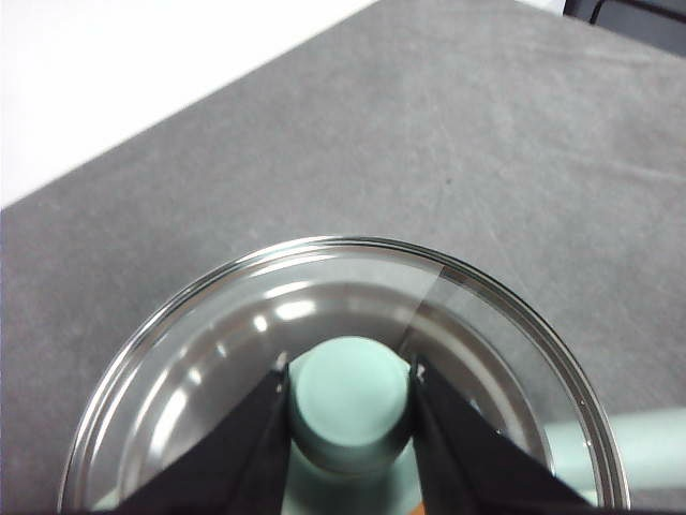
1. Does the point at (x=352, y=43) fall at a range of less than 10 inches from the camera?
no
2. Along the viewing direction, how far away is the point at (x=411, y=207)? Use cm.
45.5
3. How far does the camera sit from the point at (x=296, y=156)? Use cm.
49.8
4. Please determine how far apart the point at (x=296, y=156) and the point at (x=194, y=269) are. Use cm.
16.3
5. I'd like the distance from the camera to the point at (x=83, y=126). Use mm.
470
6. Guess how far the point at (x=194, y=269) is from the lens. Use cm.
40.8
